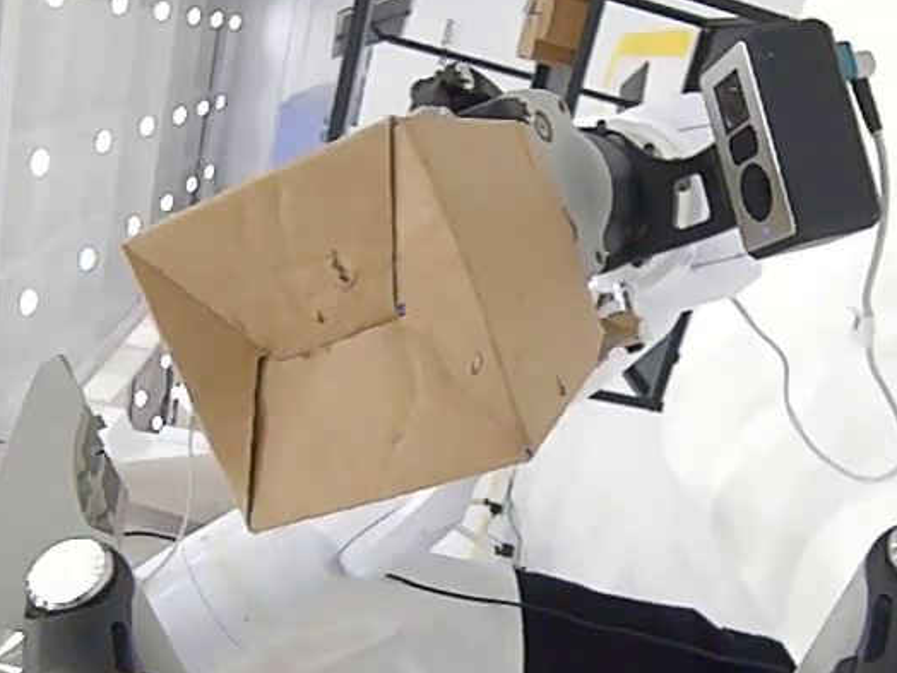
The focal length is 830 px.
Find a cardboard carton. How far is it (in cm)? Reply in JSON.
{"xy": [375, 317], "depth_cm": 19.3}
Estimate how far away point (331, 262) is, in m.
0.192
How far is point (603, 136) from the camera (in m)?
0.347
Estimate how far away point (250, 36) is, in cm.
599.6
